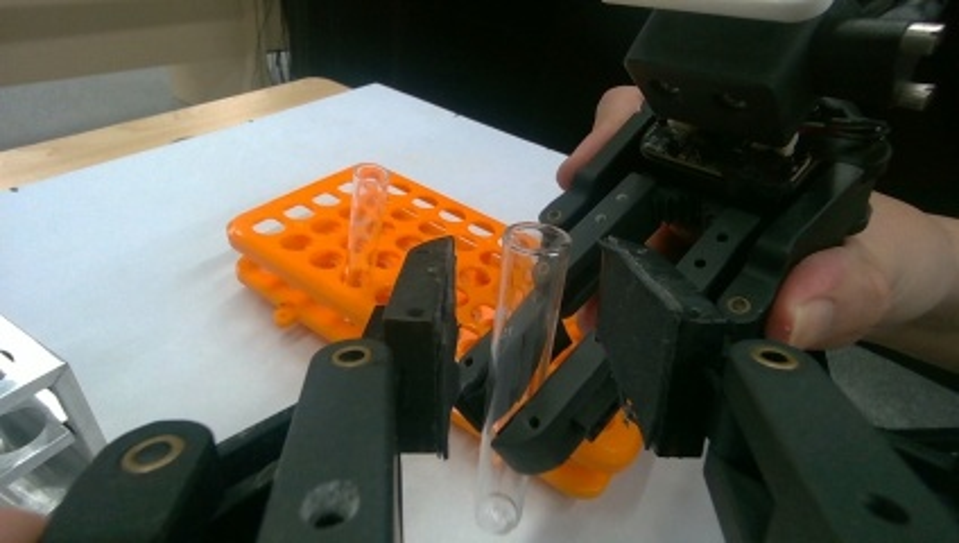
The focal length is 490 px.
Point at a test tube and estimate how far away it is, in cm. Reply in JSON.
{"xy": [534, 261], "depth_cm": 10.2}
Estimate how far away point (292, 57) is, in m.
1.407
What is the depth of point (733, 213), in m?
0.136
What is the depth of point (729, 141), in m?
0.147
